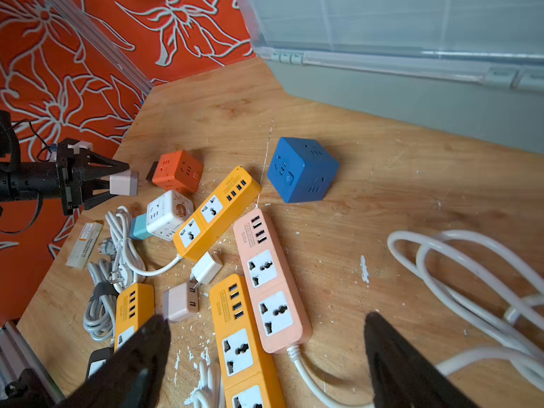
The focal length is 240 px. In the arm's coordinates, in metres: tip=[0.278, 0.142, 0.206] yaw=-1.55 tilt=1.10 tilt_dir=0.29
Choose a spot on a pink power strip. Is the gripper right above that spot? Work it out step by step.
Pink power strip: pixel (268, 278)
Spot straight below the gripper: (354, 345)
Offset right in the picture: about -0.080 m
Offset up in the picture: about 0.063 m
Picture right, in the arm's axes = (cos(yaw), sin(yaw)) = (cos(-1.55), sin(-1.55)) = (0.021, -1.000)
Picture up, in the arm's axes = (-sin(yaw), cos(yaw)) = (1.000, 0.021)
Move = offset right * picture right + offset up * picture up = -0.080 * (0.021, -1.000) + 0.063 * (1.000, 0.021) = (0.061, 0.081) m
Goal = tip + move = (0.278, 0.142) + (0.061, 0.081) = (0.339, 0.223) m
Distance to move = sqrt(0.061^2 + 0.081^2) = 0.101 m
Lined up (within 0.02 m)? 0.101 >= 0.02, so no
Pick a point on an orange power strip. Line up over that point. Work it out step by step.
Orange power strip: pixel (244, 343)
Spot straight below the gripper: (354, 345)
Offset right in the picture: about -0.110 m
Offset up in the picture: about 0.000 m
Picture right, in the arm's axes = (cos(yaw), sin(yaw)) = (cos(-1.55), sin(-1.55)) = (0.021, -1.000)
Picture up, in the arm's axes = (-sin(yaw), cos(yaw)) = (1.000, 0.021)
Move = offset right * picture right + offset up * picture up = -0.110 * (0.021, -1.000) + 0.000 * (1.000, 0.021) = (-0.002, 0.110) m
Goal = tip + move = (0.278, 0.142) + (-0.002, 0.110) = (0.276, 0.252) m
Distance to move = sqrt((-0.002)^2 + 0.110^2) = 0.110 m
Lined up before moving (within 0.02 m)? 0.110 >= 0.02, so no
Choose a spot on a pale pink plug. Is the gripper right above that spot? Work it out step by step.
Pale pink plug: pixel (124, 182)
Spot straight below the gripper: (354, 345)
Offset right in the picture: about -0.357 m
Offset up in the picture: about 0.241 m
Picture right, in the arm's axes = (cos(yaw), sin(yaw)) = (cos(-1.55), sin(-1.55)) = (0.021, -1.000)
Picture up, in the arm's axes = (-sin(yaw), cos(yaw)) = (1.000, 0.021)
Move = offset right * picture right + offset up * picture up = -0.357 * (0.021, -1.000) + 0.241 * (1.000, 0.021) = (0.234, 0.362) m
Goal = tip + move = (0.278, 0.142) + (0.234, 0.362) = (0.512, 0.504) m
Distance to move = sqrt(0.234^2 + 0.362^2) = 0.431 m
Lined up (within 0.02 m)? 0.431 >= 0.02, so no
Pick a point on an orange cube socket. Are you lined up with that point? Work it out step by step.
Orange cube socket: pixel (177, 172)
Spot straight below the gripper: (354, 345)
Offset right in the picture: about -0.251 m
Offset up in the picture: about 0.246 m
Picture right, in the arm's axes = (cos(yaw), sin(yaw)) = (cos(-1.55), sin(-1.55)) = (0.021, -1.000)
Picture up, in the arm's axes = (-sin(yaw), cos(yaw)) = (1.000, 0.021)
Move = offset right * picture right + offset up * picture up = -0.251 * (0.021, -1.000) + 0.246 * (1.000, 0.021) = (0.241, 0.256) m
Goal = tip + move = (0.278, 0.142) + (0.241, 0.256) = (0.519, 0.398) m
Distance to move = sqrt(0.241^2 + 0.256^2) = 0.352 m
Lined up (within 0.02 m)? 0.352 >= 0.02, so no
